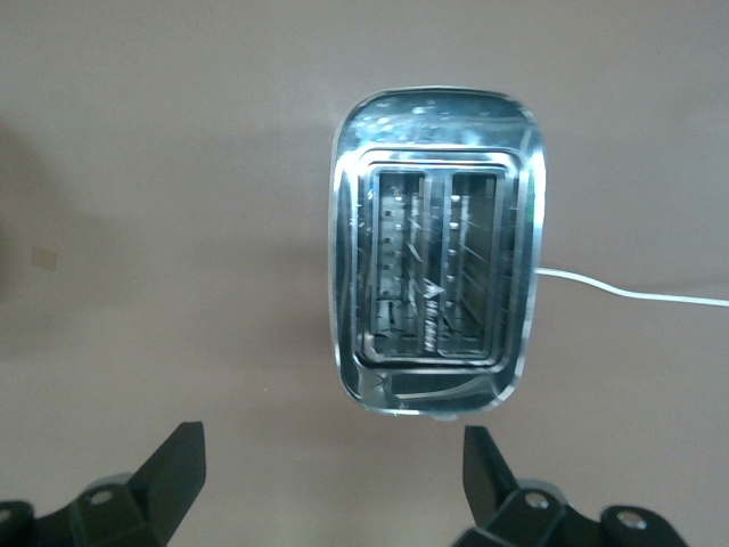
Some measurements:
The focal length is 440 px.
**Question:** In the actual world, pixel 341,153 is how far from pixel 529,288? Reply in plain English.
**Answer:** About 0.174 m, straight-line.

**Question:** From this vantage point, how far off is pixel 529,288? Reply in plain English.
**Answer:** It's about 0.336 m away.

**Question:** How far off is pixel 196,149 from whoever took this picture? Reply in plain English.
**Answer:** I'd estimate 0.488 m.

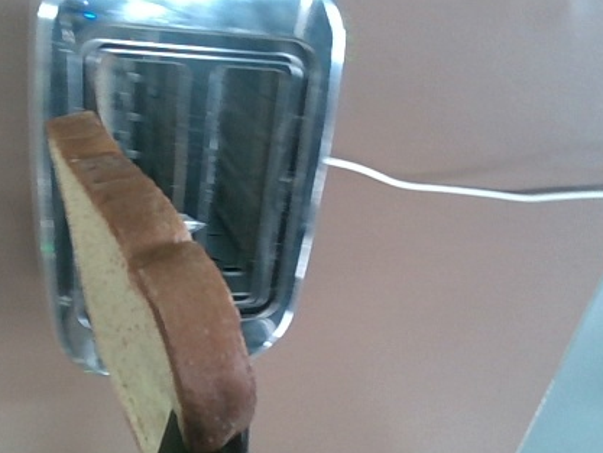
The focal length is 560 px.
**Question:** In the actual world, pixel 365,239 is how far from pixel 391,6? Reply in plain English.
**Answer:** About 0.225 m, straight-line.

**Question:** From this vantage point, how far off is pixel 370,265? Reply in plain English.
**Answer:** It's about 0.609 m away.

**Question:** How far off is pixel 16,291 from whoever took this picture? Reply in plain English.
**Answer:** I'd estimate 0.469 m.

